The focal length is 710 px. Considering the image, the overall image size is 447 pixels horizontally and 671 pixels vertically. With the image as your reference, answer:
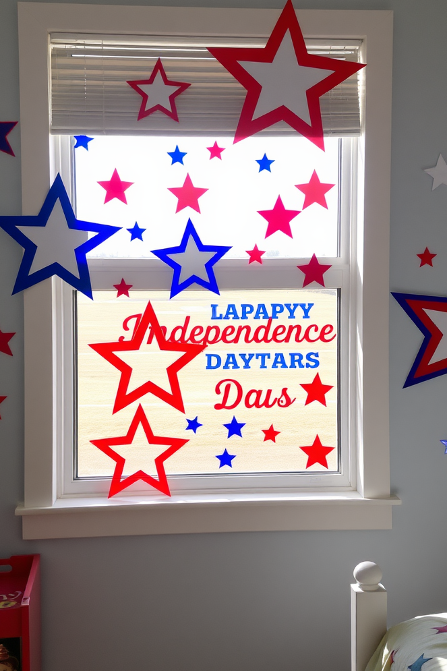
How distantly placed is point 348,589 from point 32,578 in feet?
3.12

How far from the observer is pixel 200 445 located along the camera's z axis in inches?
87.9

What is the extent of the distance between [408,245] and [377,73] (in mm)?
522

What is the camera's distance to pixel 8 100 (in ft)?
6.80

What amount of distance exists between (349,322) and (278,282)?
0.26m

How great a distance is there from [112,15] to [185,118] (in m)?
0.35

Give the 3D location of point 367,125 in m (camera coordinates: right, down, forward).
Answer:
(0.43, -0.63, 2.13)

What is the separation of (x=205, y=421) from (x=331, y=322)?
51cm

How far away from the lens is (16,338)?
2103mm

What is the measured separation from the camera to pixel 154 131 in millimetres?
2115

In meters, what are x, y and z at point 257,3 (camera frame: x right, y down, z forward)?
(0.10, -0.98, 2.11)

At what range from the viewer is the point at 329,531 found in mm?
2166

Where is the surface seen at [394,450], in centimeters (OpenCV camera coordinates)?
(53, 36, 218)

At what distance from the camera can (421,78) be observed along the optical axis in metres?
2.15

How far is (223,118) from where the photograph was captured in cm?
214

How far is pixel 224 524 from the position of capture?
214 centimetres

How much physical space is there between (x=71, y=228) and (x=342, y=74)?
93cm

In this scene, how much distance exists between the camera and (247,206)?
2227mm
